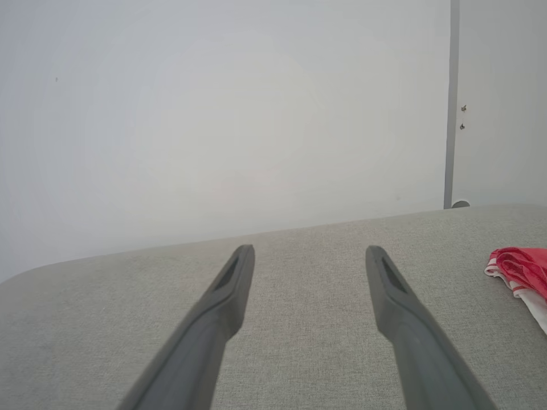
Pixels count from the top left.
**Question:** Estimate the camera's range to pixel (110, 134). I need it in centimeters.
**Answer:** about 63.9 centimeters

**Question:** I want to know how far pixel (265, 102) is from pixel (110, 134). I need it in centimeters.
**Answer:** about 34.5 centimeters

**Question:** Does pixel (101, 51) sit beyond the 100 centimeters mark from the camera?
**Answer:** no

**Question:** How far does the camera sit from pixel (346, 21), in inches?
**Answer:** about 19.1 inches

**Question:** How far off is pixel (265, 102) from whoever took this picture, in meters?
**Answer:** about 0.567 meters

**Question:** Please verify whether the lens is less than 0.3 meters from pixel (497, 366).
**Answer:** yes

